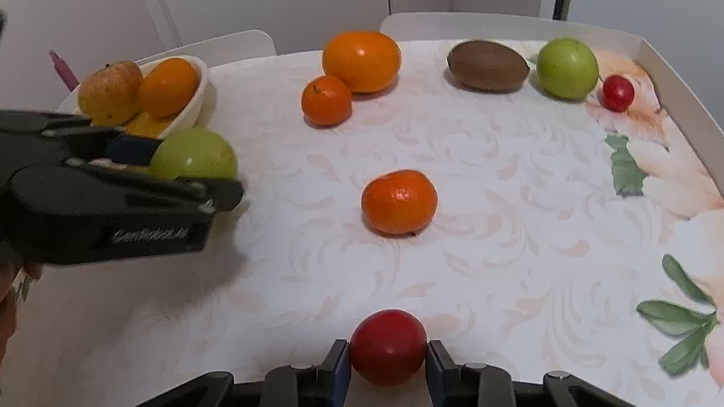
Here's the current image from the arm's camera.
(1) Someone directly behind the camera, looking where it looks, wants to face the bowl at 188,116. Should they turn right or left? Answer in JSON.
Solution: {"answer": "left"}
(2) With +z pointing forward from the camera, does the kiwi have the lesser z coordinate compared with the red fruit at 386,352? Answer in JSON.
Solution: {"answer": "no"}
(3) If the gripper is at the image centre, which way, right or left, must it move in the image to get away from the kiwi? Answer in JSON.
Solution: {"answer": "left"}
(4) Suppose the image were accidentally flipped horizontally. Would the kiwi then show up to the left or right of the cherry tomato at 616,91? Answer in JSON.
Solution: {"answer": "right"}
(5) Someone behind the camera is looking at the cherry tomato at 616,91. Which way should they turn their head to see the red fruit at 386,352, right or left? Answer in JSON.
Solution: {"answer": "left"}
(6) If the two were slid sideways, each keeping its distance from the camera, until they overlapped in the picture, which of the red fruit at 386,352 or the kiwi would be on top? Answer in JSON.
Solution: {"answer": "the red fruit"}
